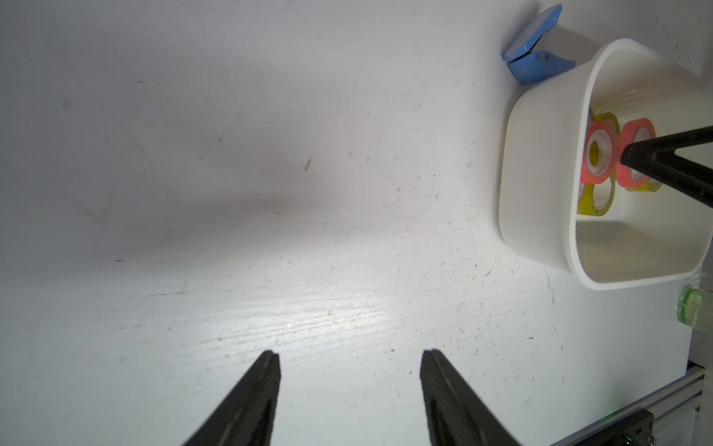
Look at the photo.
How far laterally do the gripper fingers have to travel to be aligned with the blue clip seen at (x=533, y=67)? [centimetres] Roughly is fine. Maybe 15 centimetres right.
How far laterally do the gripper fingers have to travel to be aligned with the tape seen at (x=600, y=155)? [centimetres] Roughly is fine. Maybe 22 centimetres right.
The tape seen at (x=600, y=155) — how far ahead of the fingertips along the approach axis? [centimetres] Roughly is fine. Around 16 centimetres forward.
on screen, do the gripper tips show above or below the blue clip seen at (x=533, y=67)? The gripper tips appear below the blue clip seen at (x=533, y=67) in the 2D image.
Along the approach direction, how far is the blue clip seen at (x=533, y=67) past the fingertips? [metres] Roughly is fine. Close to 0.17 metres.
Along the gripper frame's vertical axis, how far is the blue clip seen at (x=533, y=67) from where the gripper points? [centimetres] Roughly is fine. The gripper should go 10 centimetres up.
